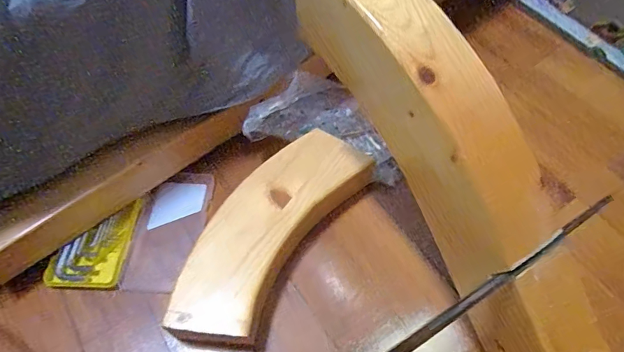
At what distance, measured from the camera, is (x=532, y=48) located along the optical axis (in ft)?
2.919

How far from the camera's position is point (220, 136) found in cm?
66.4

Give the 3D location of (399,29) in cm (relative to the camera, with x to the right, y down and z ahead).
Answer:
(7.4, -12.4, 35.8)

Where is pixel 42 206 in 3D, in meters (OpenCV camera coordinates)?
(-0.346, 0.039, 0.560)

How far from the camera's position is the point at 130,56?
1.665 feet

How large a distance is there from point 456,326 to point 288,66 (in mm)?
425

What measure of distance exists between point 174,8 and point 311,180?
28.0cm

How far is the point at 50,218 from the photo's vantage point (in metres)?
0.567

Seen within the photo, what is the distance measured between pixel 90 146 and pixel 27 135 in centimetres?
7.0

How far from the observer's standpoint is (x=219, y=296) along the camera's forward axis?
0.534m

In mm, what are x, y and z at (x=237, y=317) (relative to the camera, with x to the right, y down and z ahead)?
(-90, 171, 525)

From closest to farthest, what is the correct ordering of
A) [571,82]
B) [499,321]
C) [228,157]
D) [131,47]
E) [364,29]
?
[131,47] < [499,321] < [364,29] < [228,157] < [571,82]

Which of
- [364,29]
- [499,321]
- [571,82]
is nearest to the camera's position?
[499,321]

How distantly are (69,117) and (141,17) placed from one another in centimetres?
15.6

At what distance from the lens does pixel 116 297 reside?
0.609 metres

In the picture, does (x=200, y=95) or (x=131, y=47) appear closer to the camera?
(x=131, y=47)

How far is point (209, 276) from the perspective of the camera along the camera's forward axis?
0.543 meters

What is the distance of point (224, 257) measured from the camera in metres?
0.553

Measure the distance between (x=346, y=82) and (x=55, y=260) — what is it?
1.614ft

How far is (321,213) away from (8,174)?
1.300ft

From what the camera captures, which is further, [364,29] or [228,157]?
[228,157]

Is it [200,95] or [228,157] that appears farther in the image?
[228,157]

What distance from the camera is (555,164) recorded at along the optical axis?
84.3 cm
